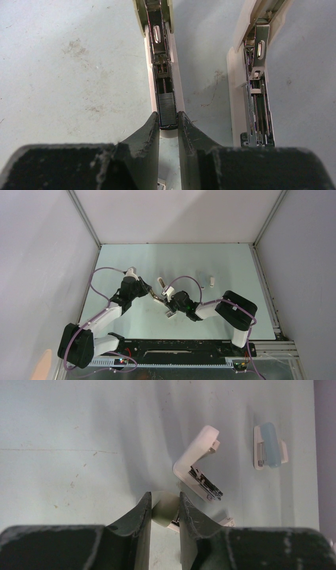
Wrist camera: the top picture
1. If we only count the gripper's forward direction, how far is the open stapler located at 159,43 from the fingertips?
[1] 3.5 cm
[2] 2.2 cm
1
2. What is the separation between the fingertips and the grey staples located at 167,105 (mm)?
15 mm
